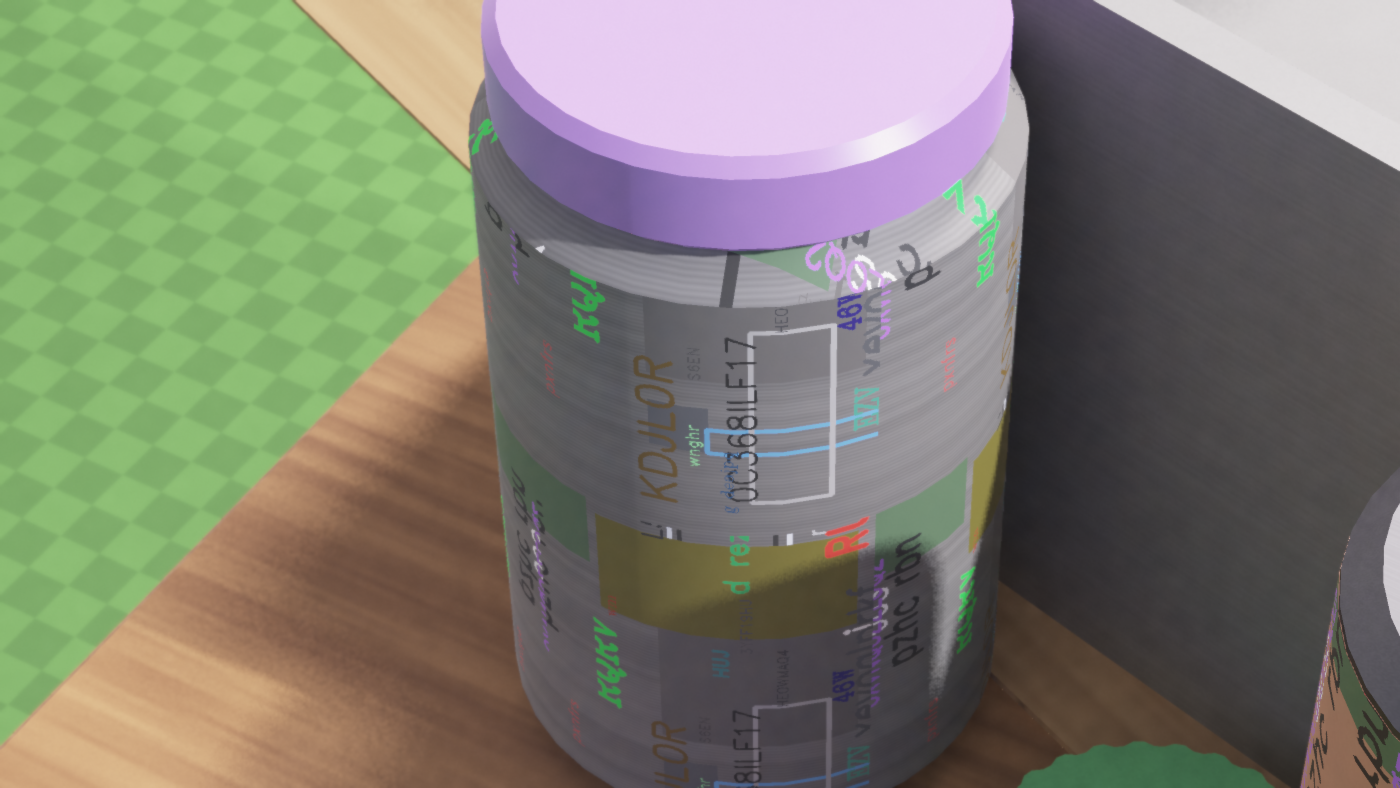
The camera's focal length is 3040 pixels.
Depth-wise, of point (574, 559) and point (454, 200), the nearer is point (574, 559).
By my estimate, point (927, 180) is thirty-seven centimetres from the camera.
Measured point to point, point (164, 458) and point (927, 180) are one hundred fifty-one centimetres apart.
Point (1178, 463) appears at a camera distance of forty-three centimetres.
